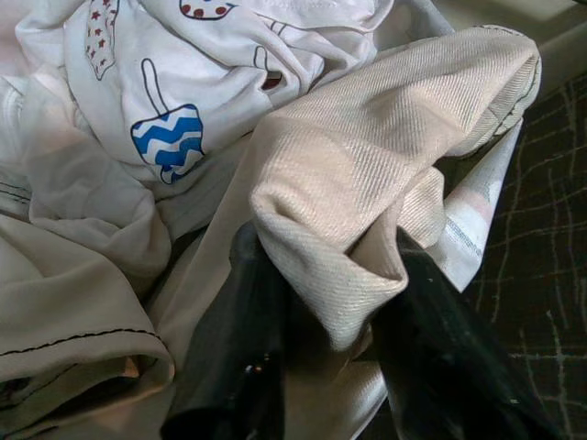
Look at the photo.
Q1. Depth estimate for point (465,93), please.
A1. 4.3 in

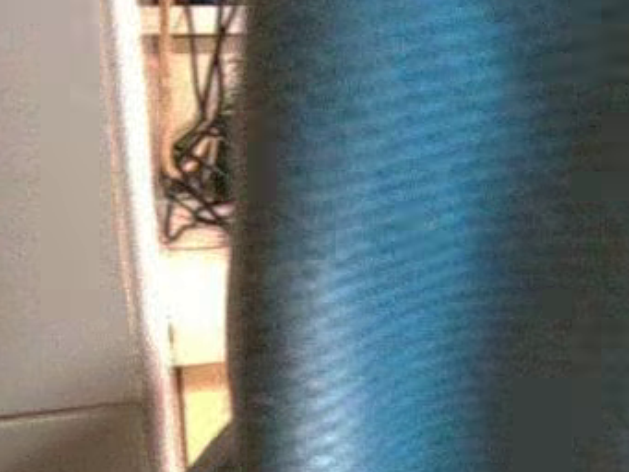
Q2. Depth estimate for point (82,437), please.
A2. 11.2 in

